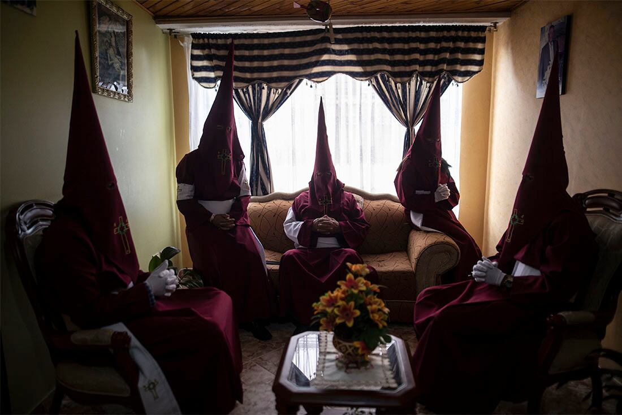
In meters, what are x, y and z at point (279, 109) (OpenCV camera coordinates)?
(-0.31, -0.95, 4.21)

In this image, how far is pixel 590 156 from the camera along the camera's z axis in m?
2.67

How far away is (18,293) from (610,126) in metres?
3.30

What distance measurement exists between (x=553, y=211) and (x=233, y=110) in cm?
216

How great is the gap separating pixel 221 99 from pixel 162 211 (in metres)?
1.35

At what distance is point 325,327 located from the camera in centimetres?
182

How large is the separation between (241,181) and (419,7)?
214 centimetres

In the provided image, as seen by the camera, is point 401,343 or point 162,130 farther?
point 162,130

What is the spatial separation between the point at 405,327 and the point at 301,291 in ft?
2.72

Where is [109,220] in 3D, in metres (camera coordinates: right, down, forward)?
(-0.94, 0.06, 2.03)

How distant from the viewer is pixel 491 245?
13.6ft

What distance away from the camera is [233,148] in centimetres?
320

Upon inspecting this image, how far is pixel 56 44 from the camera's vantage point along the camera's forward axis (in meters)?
2.46

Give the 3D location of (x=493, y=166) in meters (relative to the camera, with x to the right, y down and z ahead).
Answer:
(1.72, -0.39, 4.09)

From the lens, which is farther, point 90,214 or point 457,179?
point 457,179

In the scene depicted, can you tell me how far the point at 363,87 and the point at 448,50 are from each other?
2.69 ft

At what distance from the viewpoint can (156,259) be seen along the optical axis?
3.16m

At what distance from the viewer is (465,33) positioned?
392 cm

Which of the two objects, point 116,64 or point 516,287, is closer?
point 516,287

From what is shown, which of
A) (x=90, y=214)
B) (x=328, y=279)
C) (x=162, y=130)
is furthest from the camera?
(x=162, y=130)

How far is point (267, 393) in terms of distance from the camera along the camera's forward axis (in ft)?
7.81

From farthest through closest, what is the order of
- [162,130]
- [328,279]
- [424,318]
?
1. [162,130]
2. [328,279]
3. [424,318]

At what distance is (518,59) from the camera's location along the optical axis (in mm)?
3590
